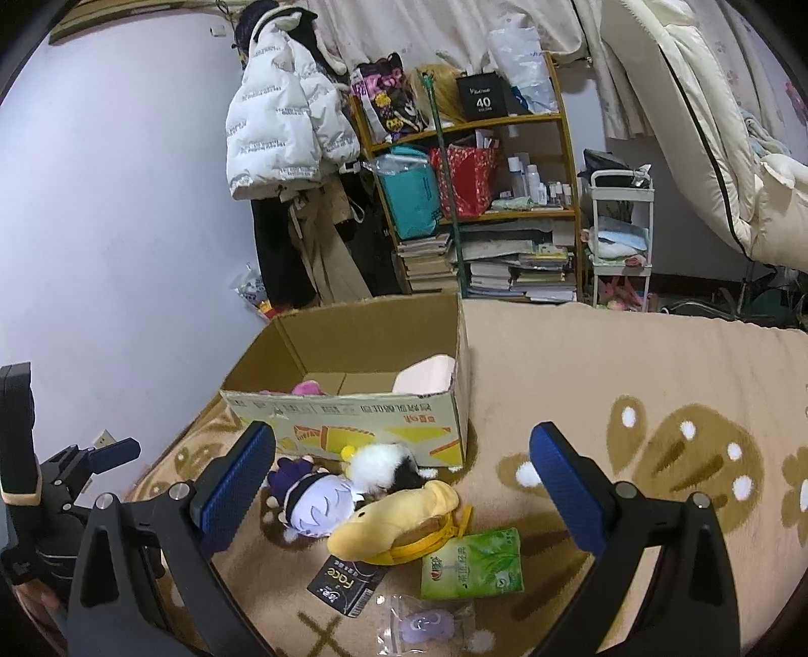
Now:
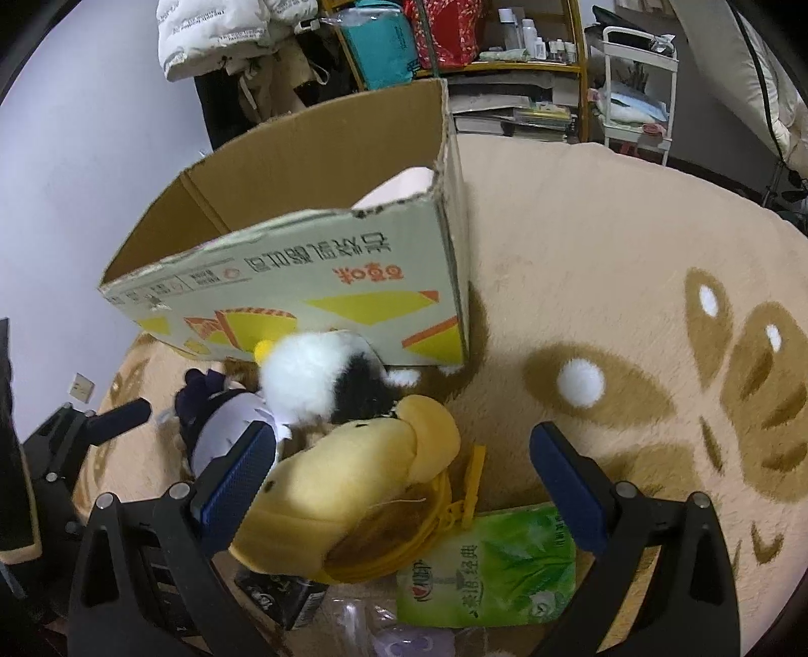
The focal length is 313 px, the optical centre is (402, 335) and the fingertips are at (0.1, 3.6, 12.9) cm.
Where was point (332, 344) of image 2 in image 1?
[394, 451]
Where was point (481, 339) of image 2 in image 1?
[473, 452]
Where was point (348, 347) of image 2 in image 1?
[402, 453]
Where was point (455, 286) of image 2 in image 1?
[458, 426]
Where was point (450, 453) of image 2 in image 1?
[453, 505]
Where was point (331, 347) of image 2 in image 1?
[393, 452]
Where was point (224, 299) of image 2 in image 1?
[334, 421]
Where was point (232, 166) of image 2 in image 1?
[316, 323]
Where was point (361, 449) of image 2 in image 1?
[409, 499]
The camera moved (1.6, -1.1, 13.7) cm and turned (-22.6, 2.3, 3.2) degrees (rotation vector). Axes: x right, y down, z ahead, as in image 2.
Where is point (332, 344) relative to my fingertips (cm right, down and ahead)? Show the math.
Match in image 1: (394, 451)
Lens distortion: small
With the camera's turn undone = (394, 451) rotated by (22.6, -2.3, -3.2) degrees = (385, 323)
Disparity in x = 385 - 332 = 53 px
Pixels from centre = 385 - 402 = -17 px
Depth = (focal length · move right - pixels from centre · move ahead) / disparity = (313 · 1.6 - (-17) · 13.7) / 53 = (500.8 - (-232.9)) / 53 = 733.7 / 53 = 13.8 cm
Right of the camera = (x - centre x) · depth / focal length = (332 - 402) · 13.8 / 313 = -3.1 cm
Down from the camera = (y - centre y) · depth / focal length = (344 - 335) · 13.8 / 313 = 0.4 cm
From the fingertips = (right, down, depth) - fingertips = (-3.1, 0.4, 13.8) - (0.1, 3.6, 12.9) = (-3.2, -3.2, 0.9) cm
Would closing now pinch that exact spot? no
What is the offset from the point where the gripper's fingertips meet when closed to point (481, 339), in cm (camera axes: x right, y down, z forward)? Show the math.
Match in image 1: (473, 452)
Lens distortion: too large to triangulate
Depth ≈ 17.3 cm
Right of the camera = (x - centre x) · depth / focal length = (481 - 402) · 17.3 / 313 = 4.4 cm
Down from the camera = (y - centre y) · depth / focal length = (339 - 335) · 17.3 / 313 = 0.2 cm
From the fingertips = (right, down, depth) - fingertips = (4.4, 0.2, 17.3) - (0.1, 3.6, 12.9) = (4.3, -3.4, 4.4) cm
Would closing now pinch that exact spot? no
